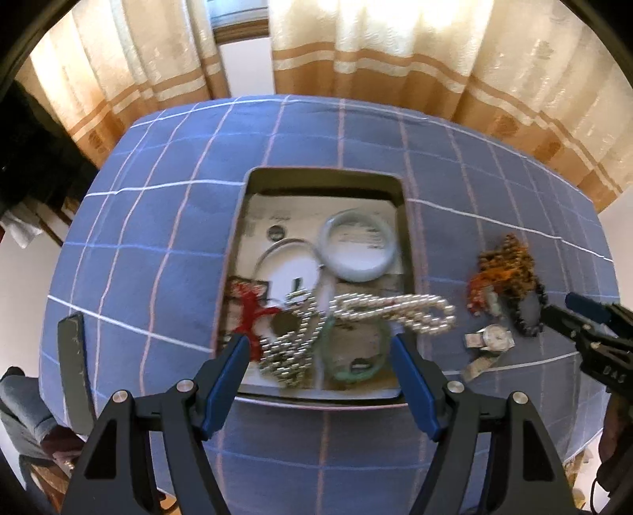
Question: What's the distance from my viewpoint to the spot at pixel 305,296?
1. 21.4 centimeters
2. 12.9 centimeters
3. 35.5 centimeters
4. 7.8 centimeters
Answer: 1

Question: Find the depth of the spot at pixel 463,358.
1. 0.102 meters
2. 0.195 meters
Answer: 2

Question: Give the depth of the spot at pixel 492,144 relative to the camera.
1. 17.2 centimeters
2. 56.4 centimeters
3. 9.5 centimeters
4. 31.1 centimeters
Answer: 4

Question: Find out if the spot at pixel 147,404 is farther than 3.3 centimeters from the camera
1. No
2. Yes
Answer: 2

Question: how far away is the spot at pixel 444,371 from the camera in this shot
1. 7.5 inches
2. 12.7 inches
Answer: 1

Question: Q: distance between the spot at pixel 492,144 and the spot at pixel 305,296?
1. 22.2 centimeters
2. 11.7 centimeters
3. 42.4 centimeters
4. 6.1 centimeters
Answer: 3

